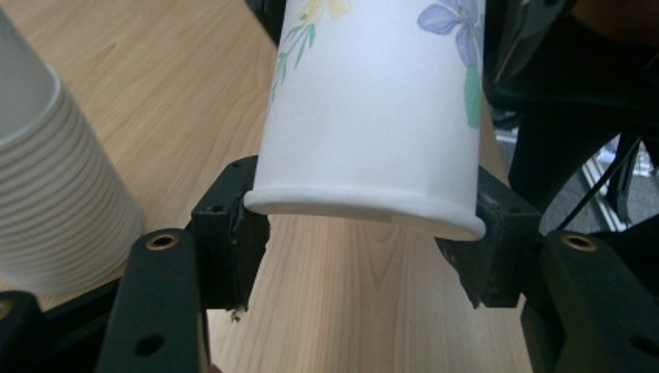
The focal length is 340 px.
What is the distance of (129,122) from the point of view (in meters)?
0.272

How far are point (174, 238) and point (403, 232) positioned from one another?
0.177 metres

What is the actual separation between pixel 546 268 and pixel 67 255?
0.644 feet

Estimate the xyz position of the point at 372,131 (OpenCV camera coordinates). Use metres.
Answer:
(0.008, -0.010, 0.061)

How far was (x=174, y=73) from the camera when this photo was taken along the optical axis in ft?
1.051

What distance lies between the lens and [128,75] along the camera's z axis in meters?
0.311

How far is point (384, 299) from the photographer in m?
0.195

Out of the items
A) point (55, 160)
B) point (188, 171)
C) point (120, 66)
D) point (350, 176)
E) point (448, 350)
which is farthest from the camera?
point (120, 66)

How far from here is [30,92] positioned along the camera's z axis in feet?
0.406

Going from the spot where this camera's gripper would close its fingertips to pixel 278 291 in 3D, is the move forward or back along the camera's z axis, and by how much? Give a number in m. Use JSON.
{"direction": "forward", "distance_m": 0.081}

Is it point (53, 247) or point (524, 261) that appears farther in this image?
point (53, 247)

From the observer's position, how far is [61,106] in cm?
13.7

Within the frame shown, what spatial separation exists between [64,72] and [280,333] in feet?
1.016

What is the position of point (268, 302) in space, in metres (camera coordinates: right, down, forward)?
(-0.034, 0.064, 0.188)

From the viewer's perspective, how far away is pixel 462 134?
0.217 ft

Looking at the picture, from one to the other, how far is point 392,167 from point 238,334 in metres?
0.153

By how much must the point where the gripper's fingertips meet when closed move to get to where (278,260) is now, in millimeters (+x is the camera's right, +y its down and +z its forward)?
(-41, 43, 93)

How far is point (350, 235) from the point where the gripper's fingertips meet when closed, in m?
0.113

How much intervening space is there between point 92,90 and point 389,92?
0.324m

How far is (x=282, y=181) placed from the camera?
6.5cm

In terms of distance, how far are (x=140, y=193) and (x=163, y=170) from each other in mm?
24

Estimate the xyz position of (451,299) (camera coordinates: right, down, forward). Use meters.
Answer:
(0.072, 0.066, 0.198)

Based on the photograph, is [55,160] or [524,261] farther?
[55,160]

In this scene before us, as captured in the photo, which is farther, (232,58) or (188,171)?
(232,58)

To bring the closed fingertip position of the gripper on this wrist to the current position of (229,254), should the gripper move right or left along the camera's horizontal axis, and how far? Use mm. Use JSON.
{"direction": "left", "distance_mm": 32}

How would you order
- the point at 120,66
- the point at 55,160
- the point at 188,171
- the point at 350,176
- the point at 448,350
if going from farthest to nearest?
the point at 120,66, the point at 188,171, the point at 448,350, the point at 55,160, the point at 350,176

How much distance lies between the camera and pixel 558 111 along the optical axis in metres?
0.304
